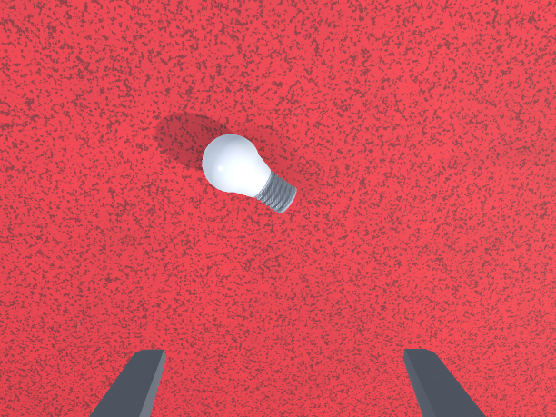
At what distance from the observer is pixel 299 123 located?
9.29 inches

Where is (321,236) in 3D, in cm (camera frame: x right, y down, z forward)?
(2.5, 1.6, 26.4)

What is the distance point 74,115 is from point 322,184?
5.23 inches

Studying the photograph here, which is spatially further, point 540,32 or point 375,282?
point 375,282

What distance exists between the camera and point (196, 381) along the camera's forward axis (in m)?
0.30

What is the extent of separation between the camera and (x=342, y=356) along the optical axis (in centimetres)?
30.1

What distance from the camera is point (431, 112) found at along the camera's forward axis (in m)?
0.24

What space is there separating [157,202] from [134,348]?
103mm

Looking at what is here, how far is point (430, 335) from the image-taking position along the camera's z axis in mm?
298

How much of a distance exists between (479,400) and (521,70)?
22.8 centimetres

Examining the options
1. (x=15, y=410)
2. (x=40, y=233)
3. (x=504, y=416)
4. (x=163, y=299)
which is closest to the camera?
(x=40, y=233)

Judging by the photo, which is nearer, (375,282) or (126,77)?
(126,77)

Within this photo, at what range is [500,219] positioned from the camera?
0.874 ft

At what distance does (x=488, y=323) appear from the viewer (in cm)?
29.7

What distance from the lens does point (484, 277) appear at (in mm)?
282

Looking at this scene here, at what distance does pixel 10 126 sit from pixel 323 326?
0.21 meters

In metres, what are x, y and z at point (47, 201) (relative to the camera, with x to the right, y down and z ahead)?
(-0.124, -0.004, 0.244)

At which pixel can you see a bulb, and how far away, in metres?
(244, 172), 0.216 metres
